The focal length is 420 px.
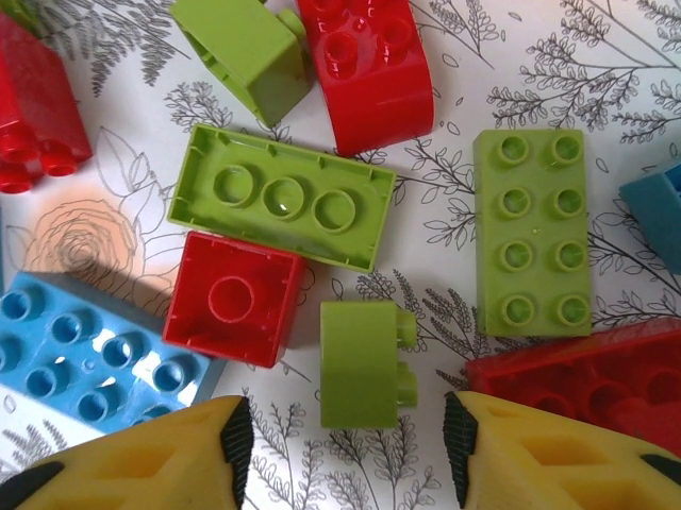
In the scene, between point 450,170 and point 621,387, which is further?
point 450,170

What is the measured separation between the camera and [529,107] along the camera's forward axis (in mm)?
138

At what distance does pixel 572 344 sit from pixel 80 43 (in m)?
0.188

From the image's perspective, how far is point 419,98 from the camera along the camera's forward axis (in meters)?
0.124

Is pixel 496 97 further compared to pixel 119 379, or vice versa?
pixel 496 97

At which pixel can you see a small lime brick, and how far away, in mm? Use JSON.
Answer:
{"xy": [360, 363], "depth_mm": 103}

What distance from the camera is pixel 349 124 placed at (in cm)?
12.6

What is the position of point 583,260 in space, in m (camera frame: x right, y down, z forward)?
(0.070, 0.002, 0.120)

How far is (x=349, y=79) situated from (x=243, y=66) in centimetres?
3.1

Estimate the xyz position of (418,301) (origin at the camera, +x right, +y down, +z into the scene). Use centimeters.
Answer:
(2.4, 1.5, 13.4)

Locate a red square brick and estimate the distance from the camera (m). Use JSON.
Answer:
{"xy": [232, 300], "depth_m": 0.118}

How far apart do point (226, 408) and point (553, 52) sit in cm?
14.8

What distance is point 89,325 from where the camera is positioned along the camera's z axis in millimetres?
117

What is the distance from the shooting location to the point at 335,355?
0.339 ft

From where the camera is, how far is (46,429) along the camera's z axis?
134 millimetres

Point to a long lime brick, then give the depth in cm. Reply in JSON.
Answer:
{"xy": [282, 209], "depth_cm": 12.9}

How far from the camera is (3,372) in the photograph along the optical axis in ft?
0.382

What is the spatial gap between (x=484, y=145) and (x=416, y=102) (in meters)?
0.025

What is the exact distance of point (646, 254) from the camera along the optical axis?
13.3cm

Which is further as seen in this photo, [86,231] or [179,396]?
[86,231]
